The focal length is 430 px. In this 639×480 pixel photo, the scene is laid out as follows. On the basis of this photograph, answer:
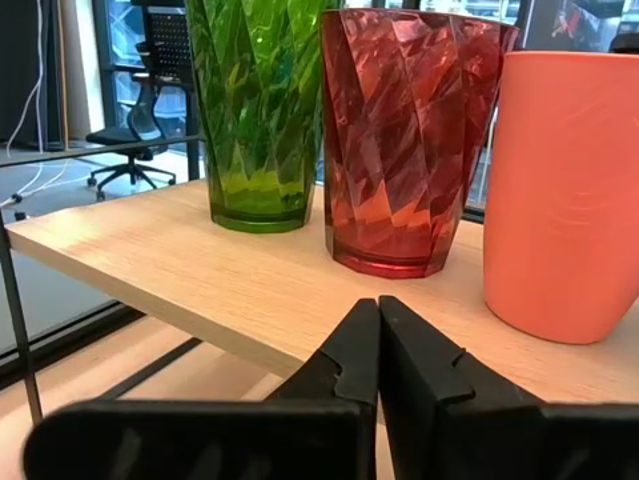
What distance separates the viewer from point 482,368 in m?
0.067

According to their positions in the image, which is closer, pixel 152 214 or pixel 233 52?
pixel 233 52

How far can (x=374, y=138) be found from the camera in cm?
18.3

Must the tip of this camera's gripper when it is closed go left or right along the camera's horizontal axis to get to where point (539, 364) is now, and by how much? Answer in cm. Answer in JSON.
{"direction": "right", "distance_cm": 6.5}

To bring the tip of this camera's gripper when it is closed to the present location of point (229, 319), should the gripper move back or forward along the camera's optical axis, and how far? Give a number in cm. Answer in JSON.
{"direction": "forward", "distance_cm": 5.9}

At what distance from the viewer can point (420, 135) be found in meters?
0.178

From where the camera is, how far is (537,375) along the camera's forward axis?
14.5cm

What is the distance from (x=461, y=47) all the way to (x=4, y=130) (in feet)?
11.754

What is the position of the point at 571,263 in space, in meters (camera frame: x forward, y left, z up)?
(0.154, -0.093, -0.009)

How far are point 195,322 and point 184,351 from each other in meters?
0.207

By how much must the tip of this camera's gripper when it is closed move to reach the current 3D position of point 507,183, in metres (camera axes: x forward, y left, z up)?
(0.054, -0.058, 0.042)

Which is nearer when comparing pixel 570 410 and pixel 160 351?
pixel 570 410

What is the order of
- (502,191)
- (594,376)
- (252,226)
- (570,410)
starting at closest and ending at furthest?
(570,410), (594,376), (502,191), (252,226)

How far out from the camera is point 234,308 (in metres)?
0.176

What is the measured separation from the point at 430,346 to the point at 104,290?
170 millimetres

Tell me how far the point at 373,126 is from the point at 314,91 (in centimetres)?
5.8

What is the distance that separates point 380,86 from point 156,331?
310mm

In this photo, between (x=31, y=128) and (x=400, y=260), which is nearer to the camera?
(x=400, y=260)

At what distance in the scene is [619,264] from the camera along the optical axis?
0.149 metres

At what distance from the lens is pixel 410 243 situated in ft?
0.663

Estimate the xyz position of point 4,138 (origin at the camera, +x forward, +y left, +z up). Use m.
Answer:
(2.973, 2.117, 0.686)

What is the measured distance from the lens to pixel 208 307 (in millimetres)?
175

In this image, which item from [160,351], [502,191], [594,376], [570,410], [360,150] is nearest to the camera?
[570,410]

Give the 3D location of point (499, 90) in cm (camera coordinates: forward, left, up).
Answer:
(16.7, -7.1, 5.9)

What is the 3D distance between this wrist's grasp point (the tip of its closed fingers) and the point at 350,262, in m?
0.107

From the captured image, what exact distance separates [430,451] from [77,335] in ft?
1.195

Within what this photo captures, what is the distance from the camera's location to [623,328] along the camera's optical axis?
0.176 m
